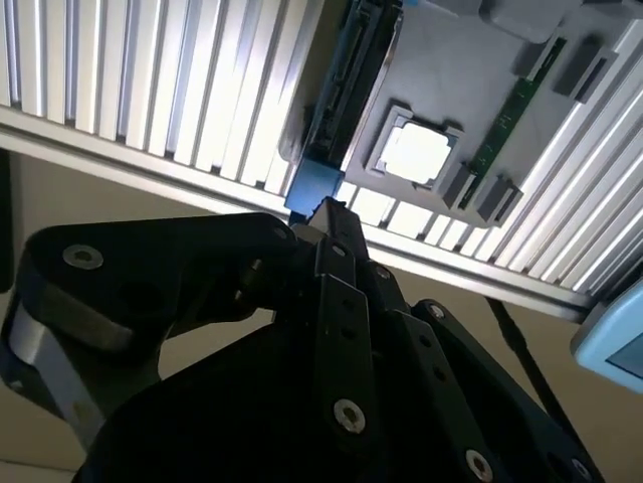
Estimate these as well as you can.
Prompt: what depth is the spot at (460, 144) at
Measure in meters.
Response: 0.315 m

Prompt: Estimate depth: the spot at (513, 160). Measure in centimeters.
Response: 32.8 cm

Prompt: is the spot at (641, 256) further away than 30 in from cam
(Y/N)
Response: N

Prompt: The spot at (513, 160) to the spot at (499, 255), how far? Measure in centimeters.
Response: 10.2 cm

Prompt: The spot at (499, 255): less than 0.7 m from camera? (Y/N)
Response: Y

